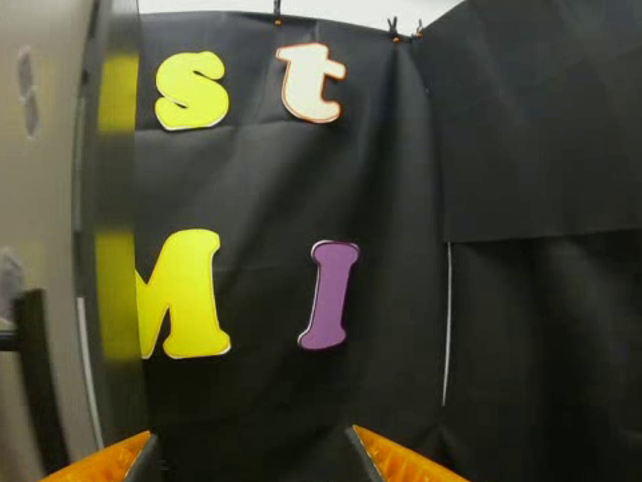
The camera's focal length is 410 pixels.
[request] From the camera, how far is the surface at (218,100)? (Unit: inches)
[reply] The surface at (218,100) sits about 36 in away.
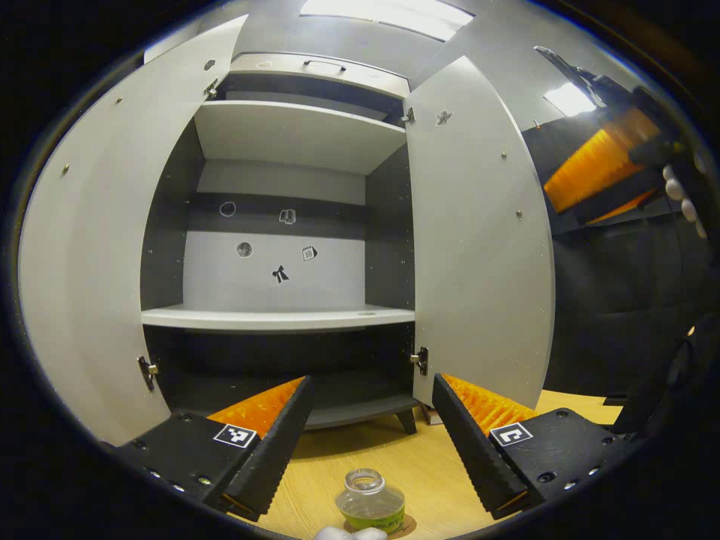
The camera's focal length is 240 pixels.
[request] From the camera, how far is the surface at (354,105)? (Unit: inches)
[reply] The surface at (354,105) sits about 20 in away.
